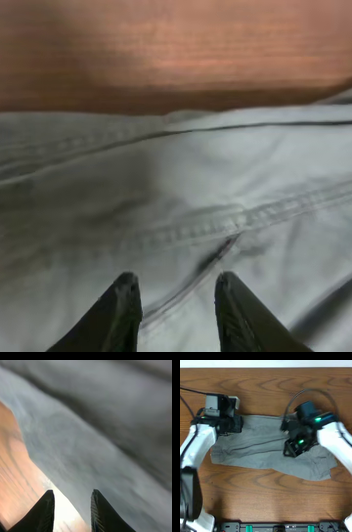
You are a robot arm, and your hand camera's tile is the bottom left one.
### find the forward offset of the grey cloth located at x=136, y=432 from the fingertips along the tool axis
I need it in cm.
In the gripper's forward direction, the gap from the tips to the grey cloth located at x=136, y=432 measures 7.6 cm.

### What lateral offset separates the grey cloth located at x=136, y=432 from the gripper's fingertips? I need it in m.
Relative to the jaws, the side-to-side position of the grey cloth located at x=136, y=432 is 0.064 m right.

